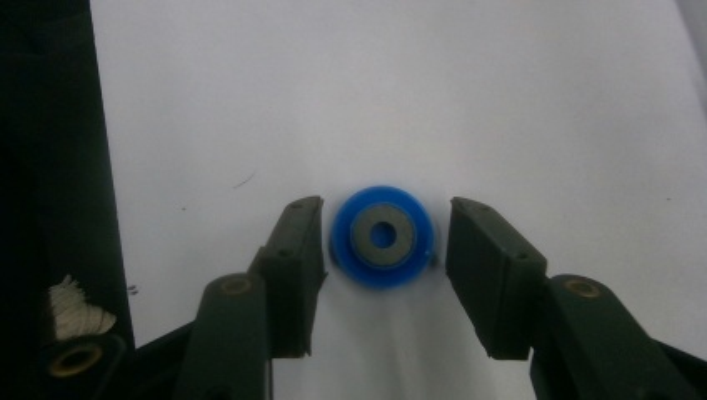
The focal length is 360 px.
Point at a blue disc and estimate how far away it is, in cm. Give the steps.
Position in the image: (384, 260)
Edge pixels: (346, 201), (417, 272)
Size in pixels = √((417 - 346)² + (272 - 201)²) = 100 px
Real size ≈ 2.9 cm
Depth = focal length × real size / size in pixels = 360 × 2.9 / 100 = 10.4 cm
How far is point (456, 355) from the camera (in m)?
0.107
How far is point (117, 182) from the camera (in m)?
0.116
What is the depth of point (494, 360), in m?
0.106
